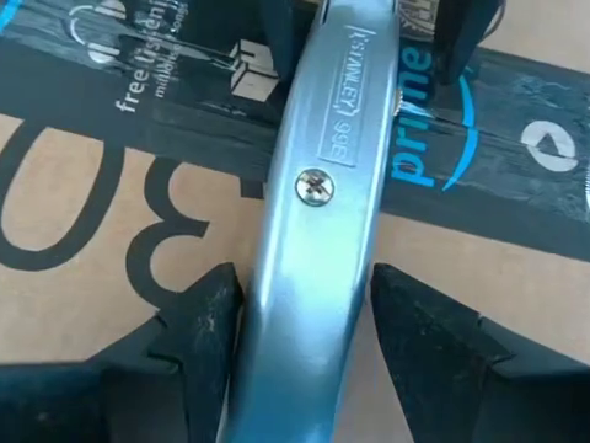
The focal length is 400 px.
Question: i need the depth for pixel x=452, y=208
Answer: Approximately 11.9 centimetres.

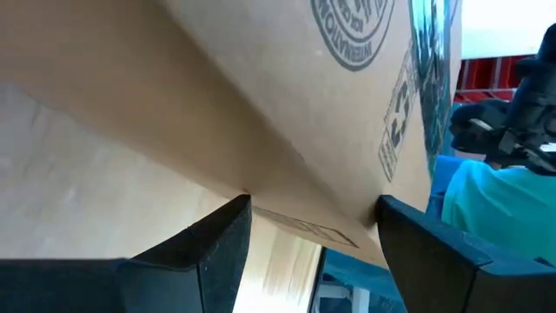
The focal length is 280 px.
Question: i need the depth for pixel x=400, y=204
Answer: Approximately 9.1 centimetres.

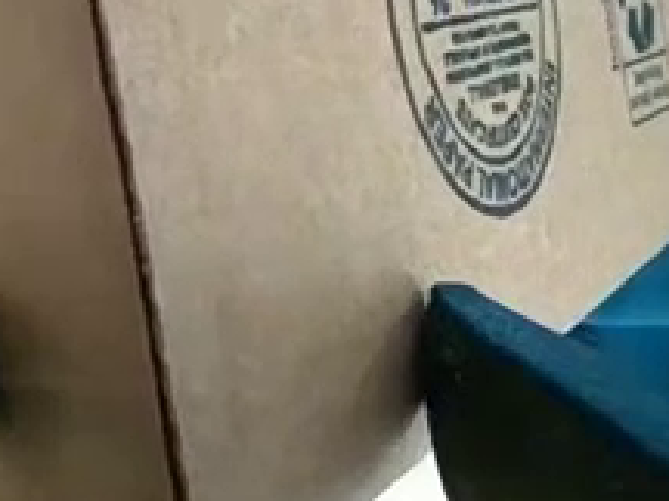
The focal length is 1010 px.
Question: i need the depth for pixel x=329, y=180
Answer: Approximately 10.3 centimetres.

